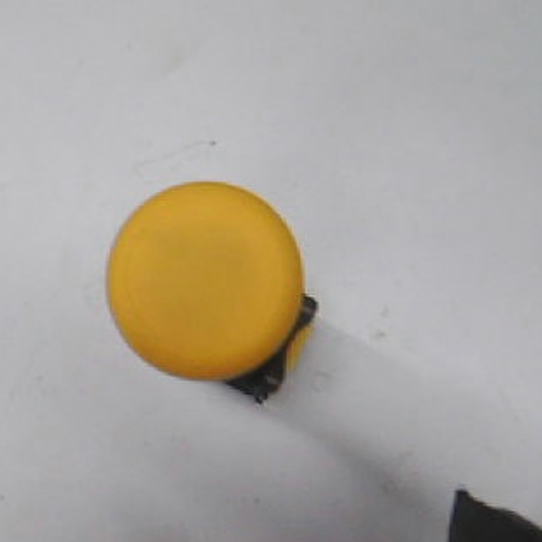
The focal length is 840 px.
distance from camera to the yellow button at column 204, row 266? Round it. 6 in
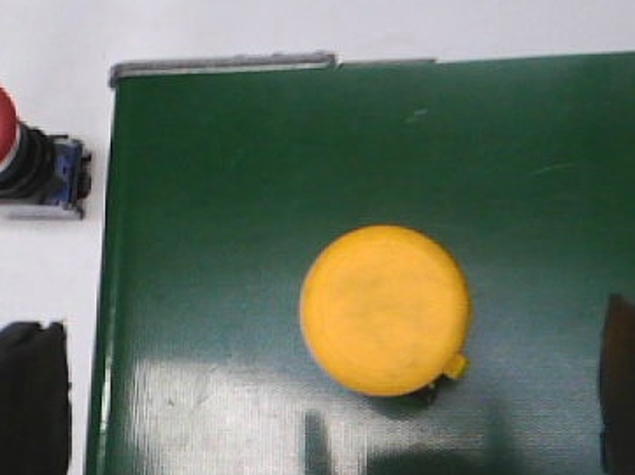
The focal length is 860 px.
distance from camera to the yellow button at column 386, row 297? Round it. 8 in
